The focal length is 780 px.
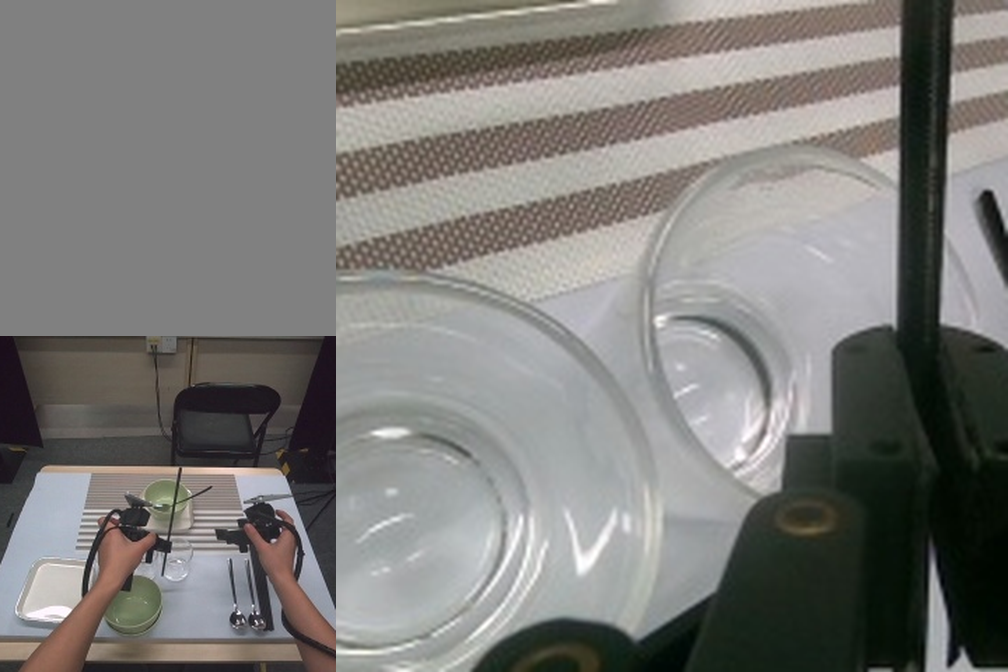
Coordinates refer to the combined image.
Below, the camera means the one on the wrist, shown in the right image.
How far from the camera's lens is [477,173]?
21.9 cm

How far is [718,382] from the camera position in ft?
0.739

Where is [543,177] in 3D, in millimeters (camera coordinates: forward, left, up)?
(225, 34, 43)

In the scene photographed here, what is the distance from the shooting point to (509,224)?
21.9 cm

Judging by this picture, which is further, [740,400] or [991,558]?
[740,400]

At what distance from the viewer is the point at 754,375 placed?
22.9 centimetres

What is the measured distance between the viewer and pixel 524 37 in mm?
232

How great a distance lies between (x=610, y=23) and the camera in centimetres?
24.3

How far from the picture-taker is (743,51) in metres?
0.256

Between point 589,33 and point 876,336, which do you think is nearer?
point 876,336

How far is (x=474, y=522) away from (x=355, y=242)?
0.073 metres

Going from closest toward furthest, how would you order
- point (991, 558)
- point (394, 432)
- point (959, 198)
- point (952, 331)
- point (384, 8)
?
point (991, 558), point (952, 331), point (394, 432), point (384, 8), point (959, 198)

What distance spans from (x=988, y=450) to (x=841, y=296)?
0.177m

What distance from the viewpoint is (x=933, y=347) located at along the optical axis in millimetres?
101

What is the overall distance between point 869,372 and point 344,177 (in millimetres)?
158

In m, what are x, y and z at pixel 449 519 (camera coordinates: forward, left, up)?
(0.197, 0.051, -0.043)

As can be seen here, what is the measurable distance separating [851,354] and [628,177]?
0.461 ft
